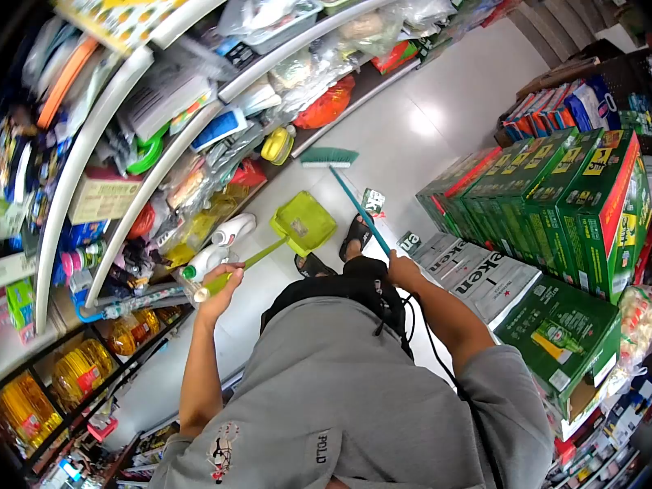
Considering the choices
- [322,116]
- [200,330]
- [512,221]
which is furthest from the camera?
[322,116]

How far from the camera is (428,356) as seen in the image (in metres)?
0.388

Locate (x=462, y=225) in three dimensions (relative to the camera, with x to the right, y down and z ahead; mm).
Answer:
(593, -81, 979)

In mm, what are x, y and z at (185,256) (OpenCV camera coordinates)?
(-705, 58, 1124)

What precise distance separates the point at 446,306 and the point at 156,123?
70.0 centimetres

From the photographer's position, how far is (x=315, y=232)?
1.278 meters

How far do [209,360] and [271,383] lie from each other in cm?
23.0

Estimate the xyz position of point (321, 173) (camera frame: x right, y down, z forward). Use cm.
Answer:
(-2.5, -35.9, 124.5)

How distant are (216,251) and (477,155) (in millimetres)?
1375

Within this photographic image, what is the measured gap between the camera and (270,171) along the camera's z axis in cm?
117.6

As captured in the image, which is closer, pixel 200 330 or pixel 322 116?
pixel 200 330

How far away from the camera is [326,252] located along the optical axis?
1.324 meters

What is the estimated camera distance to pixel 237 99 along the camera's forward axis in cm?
59.2

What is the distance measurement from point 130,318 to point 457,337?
103.8 cm

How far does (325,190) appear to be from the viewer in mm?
1276

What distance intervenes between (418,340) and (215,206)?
92.8cm

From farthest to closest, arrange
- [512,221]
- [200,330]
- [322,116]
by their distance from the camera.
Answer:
[322,116] > [512,221] > [200,330]

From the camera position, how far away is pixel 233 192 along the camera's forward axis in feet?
3.494

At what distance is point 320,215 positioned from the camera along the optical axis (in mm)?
1275

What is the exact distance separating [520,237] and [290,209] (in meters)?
1.026

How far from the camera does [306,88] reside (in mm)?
666

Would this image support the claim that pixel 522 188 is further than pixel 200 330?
Yes
